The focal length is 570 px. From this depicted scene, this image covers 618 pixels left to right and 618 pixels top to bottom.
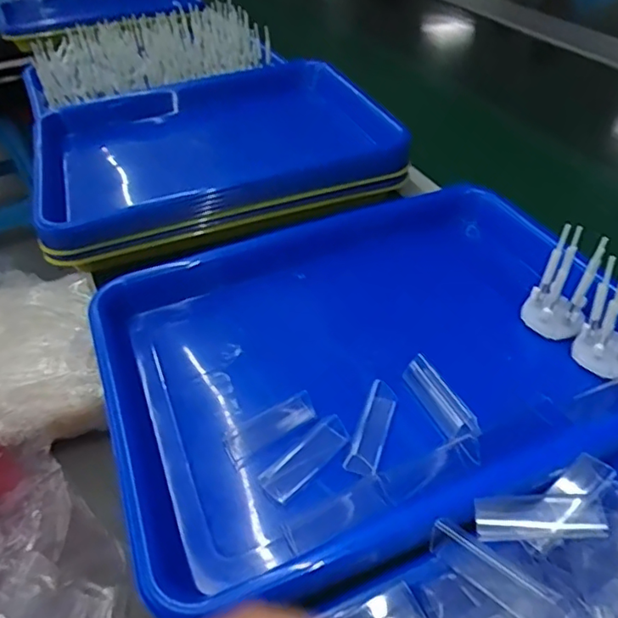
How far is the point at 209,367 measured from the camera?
1.203ft

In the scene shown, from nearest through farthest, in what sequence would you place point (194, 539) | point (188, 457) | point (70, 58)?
point (194, 539), point (188, 457), point (70, 58)

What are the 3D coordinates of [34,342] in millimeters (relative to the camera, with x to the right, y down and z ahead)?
(-513, 63, 1057)

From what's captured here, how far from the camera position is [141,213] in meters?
0.44

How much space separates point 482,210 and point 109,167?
1.242 feet

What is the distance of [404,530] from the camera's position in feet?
0.89

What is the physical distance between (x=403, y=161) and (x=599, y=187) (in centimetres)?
106.8

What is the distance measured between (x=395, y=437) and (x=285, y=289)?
0.16 metres

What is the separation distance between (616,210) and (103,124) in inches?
48.38

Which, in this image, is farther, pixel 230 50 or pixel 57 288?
pixel 57 288

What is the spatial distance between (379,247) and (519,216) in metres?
0.13

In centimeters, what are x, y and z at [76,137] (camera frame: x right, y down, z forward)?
(-23.3, -17.2, 56.8)

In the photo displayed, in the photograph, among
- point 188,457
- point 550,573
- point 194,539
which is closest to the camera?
point 550,573

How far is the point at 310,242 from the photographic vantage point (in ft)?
1.45

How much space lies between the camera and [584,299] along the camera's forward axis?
0.36 m

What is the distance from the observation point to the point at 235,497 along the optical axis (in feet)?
1.01

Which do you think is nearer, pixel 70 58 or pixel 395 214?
pixel 395 214

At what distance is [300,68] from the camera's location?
66.5cm

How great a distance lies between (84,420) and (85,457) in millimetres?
86

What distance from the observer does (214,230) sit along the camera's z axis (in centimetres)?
48.1

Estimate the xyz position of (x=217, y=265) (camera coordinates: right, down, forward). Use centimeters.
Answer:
(-6.8, -3.2, 41.9)

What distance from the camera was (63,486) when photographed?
0.78 meters
